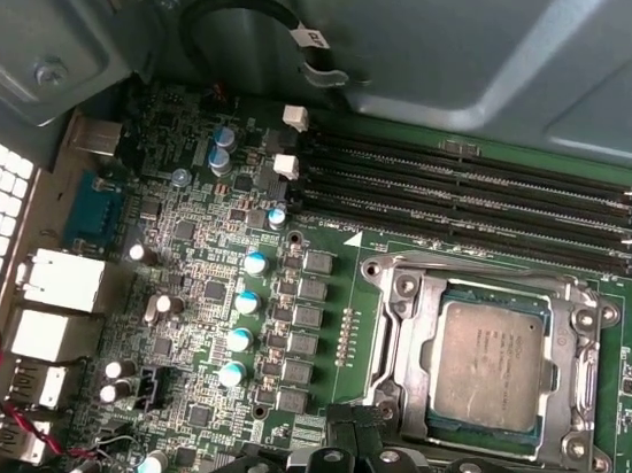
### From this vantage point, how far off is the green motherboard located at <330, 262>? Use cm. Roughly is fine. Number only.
17

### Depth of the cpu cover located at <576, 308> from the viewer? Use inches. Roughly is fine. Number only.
7

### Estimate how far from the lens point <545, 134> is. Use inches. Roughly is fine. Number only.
7

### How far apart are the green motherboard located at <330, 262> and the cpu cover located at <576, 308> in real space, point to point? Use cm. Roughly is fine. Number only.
10

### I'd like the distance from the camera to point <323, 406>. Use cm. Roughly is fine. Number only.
17

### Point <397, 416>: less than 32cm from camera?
Yep.

